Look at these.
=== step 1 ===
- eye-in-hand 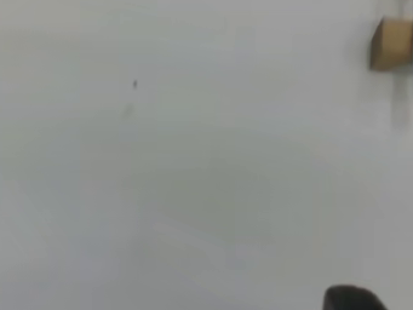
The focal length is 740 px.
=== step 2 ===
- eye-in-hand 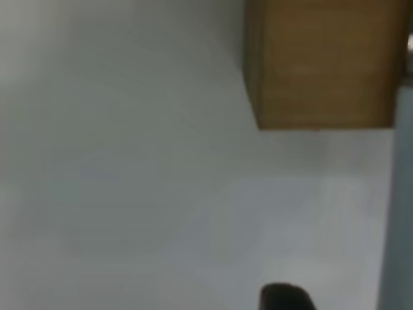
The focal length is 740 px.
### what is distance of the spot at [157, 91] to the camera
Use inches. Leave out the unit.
6.7

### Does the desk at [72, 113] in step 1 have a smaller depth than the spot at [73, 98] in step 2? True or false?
false

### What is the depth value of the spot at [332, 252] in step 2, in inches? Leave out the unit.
7.5

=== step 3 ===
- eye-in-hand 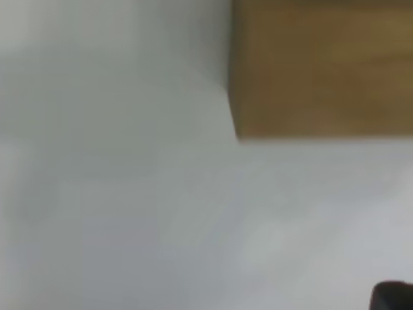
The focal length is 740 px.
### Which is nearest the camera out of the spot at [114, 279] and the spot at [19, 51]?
spot at [19, 51]

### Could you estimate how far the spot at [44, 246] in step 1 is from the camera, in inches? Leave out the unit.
19.8

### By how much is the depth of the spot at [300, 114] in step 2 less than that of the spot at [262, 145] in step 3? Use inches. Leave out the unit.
2.9

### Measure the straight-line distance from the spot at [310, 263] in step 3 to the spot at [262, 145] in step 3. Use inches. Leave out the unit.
1.7

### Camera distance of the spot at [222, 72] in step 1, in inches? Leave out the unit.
22.6

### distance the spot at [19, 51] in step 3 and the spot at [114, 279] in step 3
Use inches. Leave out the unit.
3.0

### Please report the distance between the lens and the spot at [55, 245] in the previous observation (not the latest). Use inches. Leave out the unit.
7.3

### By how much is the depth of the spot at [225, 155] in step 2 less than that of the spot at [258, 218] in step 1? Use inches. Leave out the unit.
13.5

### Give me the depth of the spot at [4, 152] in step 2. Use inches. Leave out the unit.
6.9

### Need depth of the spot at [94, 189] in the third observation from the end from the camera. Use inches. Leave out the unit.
20.6

